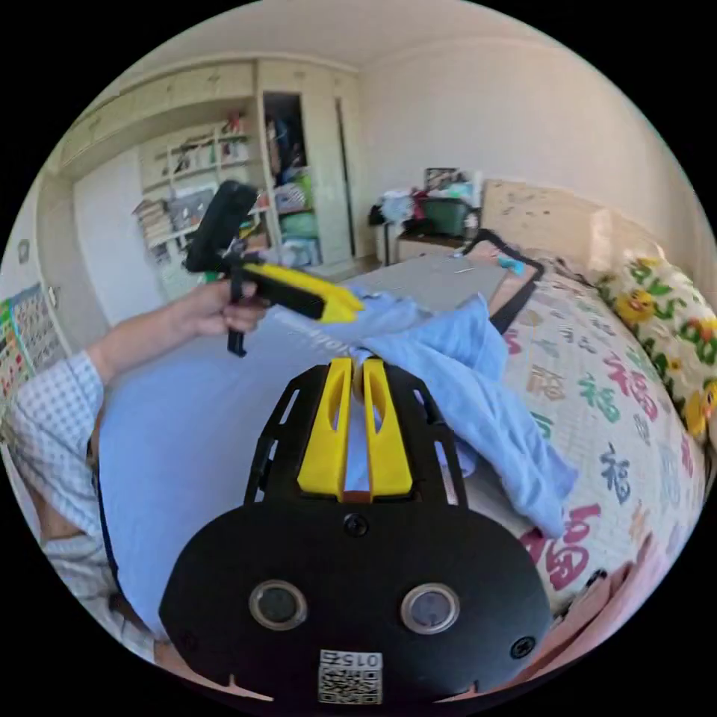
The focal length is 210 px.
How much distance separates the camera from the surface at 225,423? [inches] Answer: 9 inches
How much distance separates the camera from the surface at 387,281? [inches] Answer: 25 inches
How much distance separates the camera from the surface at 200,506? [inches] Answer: 6 inches
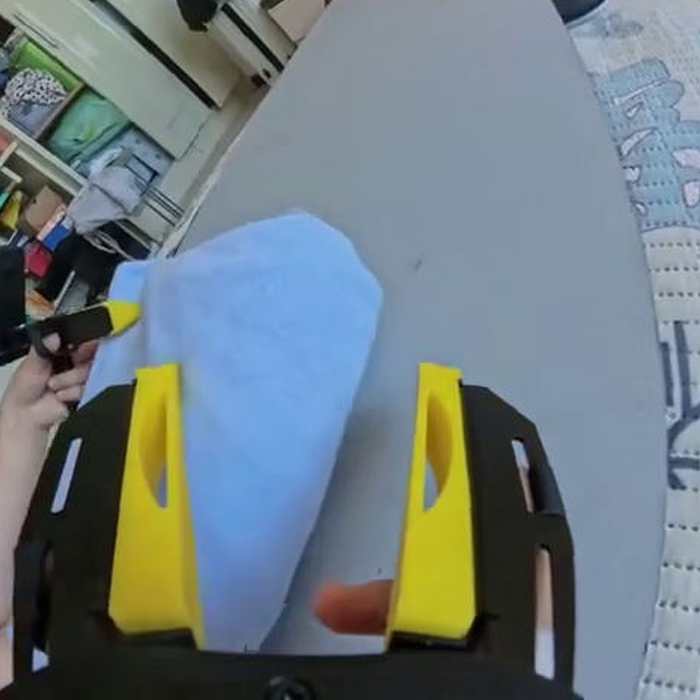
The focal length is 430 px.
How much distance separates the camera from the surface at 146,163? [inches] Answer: 77 inches
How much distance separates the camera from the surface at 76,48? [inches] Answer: 59 inches
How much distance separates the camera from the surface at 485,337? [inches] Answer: 8 inches
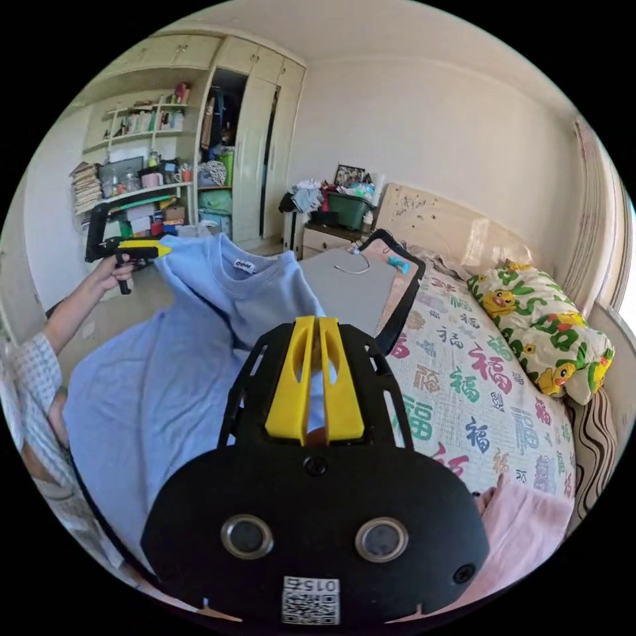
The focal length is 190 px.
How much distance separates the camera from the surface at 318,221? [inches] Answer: 65 inches
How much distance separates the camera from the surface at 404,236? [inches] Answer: 62 inches
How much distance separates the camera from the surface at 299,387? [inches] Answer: 3 inches
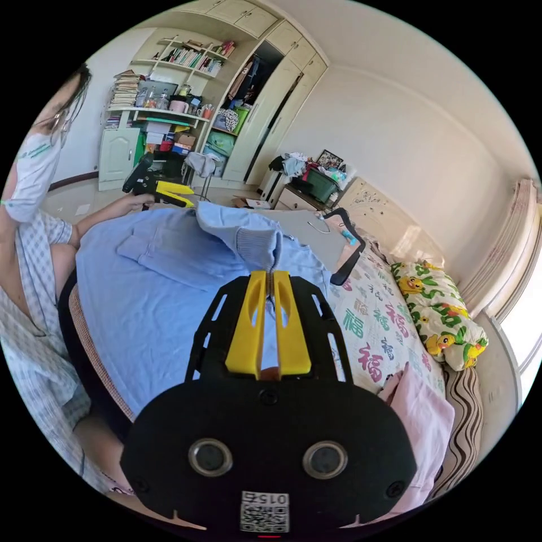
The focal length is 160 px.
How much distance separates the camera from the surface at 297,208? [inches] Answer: 68 inches
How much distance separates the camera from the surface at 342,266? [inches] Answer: 29 inches
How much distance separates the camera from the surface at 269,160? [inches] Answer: 87 inches
